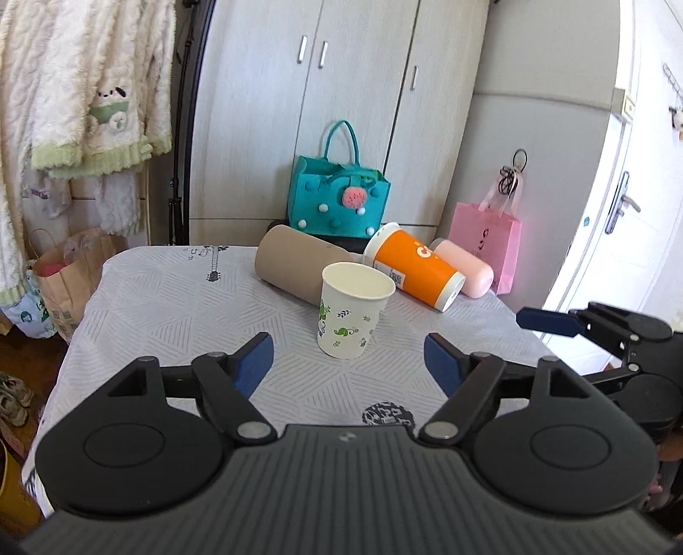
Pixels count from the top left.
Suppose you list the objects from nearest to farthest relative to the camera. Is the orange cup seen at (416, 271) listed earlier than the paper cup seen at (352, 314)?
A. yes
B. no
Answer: B
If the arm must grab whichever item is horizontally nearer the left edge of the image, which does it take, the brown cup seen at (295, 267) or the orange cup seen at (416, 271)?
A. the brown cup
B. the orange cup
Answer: A
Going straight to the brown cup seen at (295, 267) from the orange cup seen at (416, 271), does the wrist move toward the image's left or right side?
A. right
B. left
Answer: B
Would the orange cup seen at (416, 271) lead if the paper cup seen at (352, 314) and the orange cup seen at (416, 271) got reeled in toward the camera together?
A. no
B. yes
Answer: A
